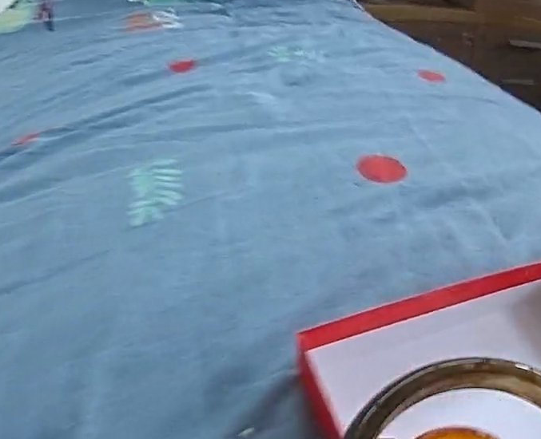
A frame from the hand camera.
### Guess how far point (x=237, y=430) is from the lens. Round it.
0.23 m.

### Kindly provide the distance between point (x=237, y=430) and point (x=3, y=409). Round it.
0.15 m.

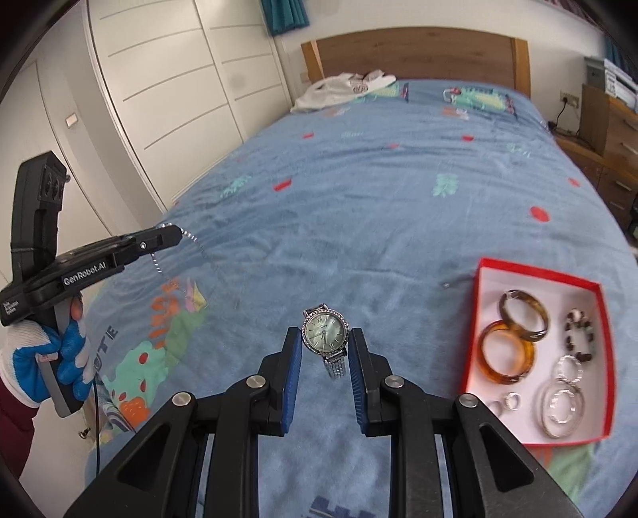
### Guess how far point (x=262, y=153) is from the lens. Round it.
0.78 m.

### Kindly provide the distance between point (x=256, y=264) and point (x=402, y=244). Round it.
0.22 m.

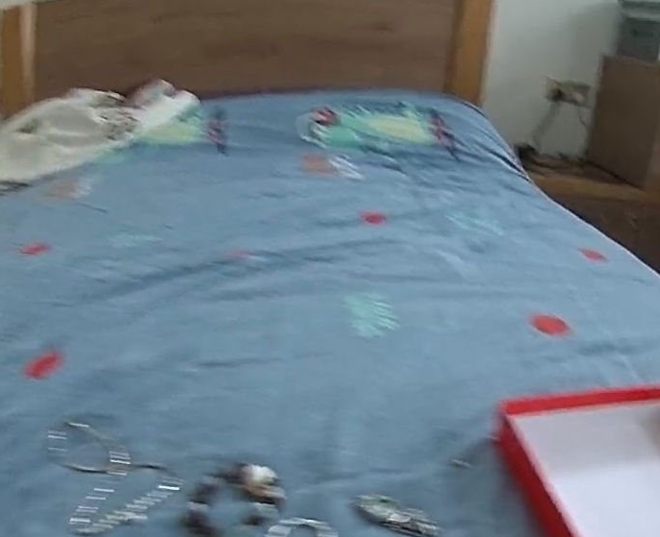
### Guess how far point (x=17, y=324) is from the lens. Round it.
0.63 m.

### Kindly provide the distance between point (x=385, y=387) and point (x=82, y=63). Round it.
1.66 m.

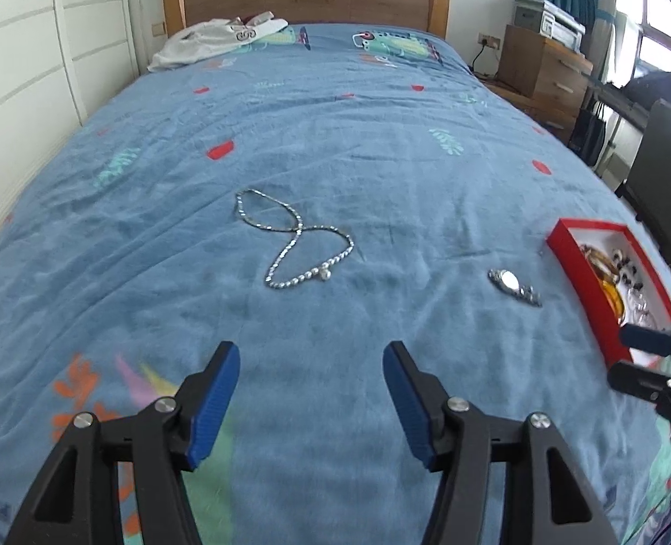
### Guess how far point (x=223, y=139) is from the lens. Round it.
0.38 m.

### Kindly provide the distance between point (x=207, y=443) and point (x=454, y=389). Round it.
0.17 m.

